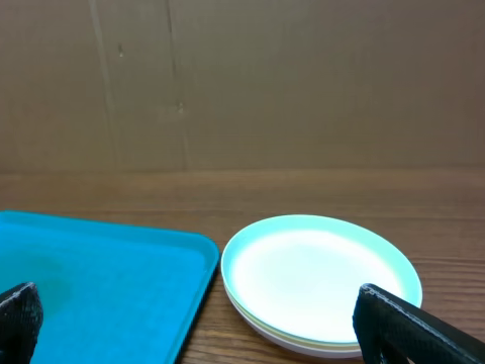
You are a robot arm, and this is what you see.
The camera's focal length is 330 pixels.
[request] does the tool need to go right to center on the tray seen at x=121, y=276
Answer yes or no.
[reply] No.
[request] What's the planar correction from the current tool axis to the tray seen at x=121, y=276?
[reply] 0.089 m to the left / 0.190 m down.
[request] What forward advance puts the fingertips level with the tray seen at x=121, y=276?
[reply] 0.230 m.
